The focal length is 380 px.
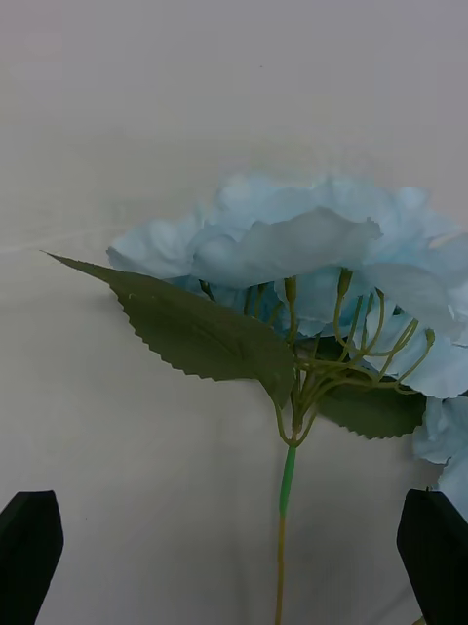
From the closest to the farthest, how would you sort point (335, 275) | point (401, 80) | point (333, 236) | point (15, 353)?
point (333, 236)
point (335, 275)
point (15, 353)
point (401, 80)

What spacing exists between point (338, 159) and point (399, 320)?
0.333 ft

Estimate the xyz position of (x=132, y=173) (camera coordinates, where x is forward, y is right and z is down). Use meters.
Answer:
(0.186, -0.049, -0.068)

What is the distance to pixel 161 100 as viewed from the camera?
188 mm

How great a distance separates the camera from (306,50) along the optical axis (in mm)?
203

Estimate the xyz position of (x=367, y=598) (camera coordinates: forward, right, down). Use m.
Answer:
(0.214, 0.076, 0.162)

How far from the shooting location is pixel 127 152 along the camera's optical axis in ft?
0.607

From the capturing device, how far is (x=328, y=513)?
20.8cm

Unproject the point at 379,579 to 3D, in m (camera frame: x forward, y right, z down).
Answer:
(0.215, 0.084, 0.152)

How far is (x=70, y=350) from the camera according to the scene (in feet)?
0.593

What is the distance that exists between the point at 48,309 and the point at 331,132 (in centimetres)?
17.3

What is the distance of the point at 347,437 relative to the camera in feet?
0.690

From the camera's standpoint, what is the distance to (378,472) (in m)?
0.214

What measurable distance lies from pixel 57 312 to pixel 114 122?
0.095 m

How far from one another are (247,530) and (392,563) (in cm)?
9.1

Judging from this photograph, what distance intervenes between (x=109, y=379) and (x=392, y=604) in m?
0.205

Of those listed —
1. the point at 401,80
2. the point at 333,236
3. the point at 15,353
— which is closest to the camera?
the point at 333,236

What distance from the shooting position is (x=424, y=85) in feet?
0.714

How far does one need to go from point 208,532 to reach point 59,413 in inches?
3.79

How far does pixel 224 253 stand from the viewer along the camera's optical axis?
128 millimetres

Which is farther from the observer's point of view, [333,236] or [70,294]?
[70,294]

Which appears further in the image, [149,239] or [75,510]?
[75,510]

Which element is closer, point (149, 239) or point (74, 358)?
point (149, 239)
